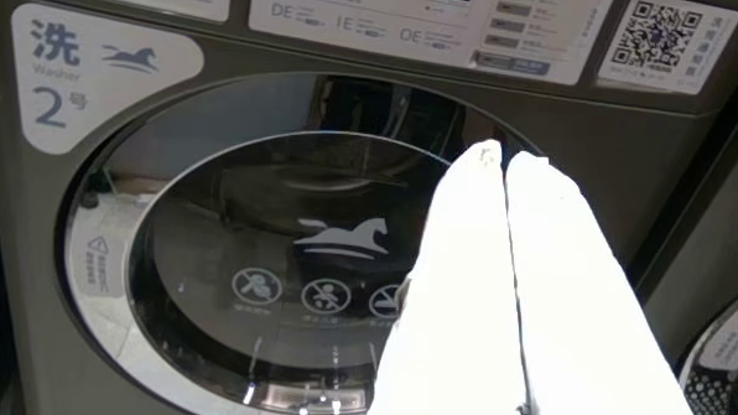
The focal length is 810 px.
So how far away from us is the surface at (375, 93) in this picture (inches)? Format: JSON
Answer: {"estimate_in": 28.1}
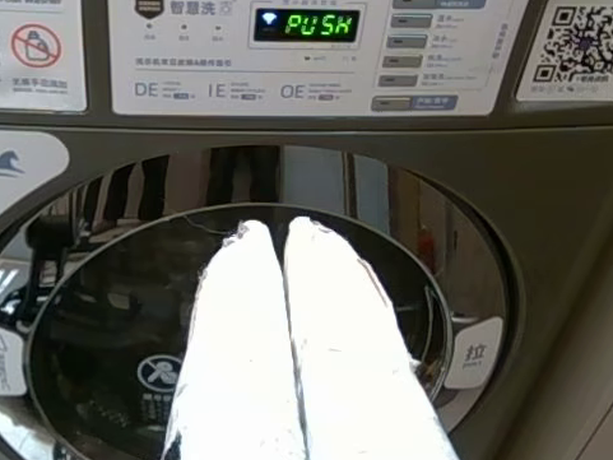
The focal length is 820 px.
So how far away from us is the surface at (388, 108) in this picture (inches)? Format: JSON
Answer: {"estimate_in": 24.8}
